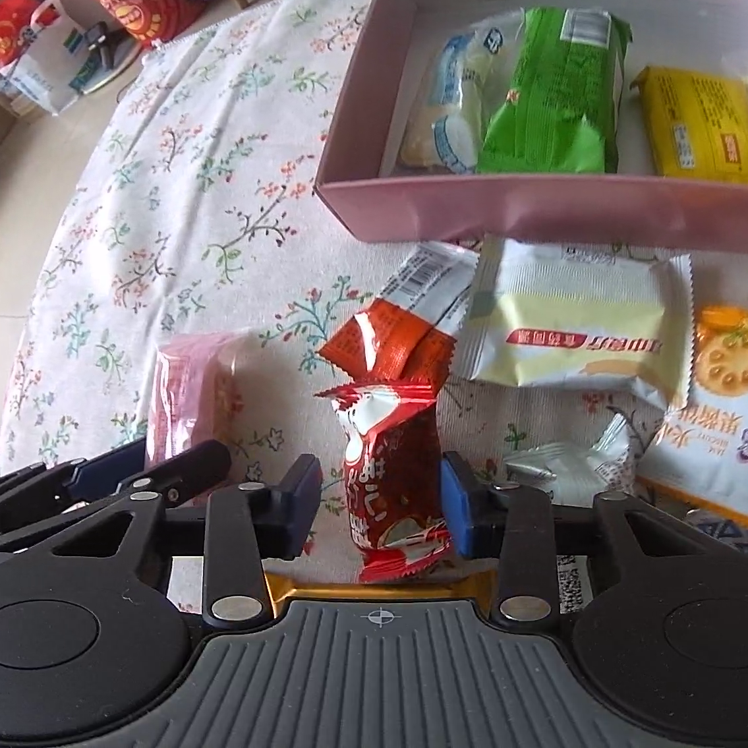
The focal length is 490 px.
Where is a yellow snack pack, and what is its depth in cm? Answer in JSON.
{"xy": [709, 455], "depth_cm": 13.2}
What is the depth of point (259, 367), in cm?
22.5
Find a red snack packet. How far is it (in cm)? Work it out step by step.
Position in the image: (390, 466)
Edges: (375, 383), (417, 571)
Size in the image = √((417 − 375)² + (571 − 383)²) = 193 px
Real size ≈ 5.7 cm
Depth = focal length × real size / size in the image = 490 × 5.7 / 193 = 14.5 cm
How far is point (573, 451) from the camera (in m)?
0.16
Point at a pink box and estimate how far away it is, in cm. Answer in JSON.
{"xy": [698, 8], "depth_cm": 20.6}
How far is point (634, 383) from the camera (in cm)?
15.2
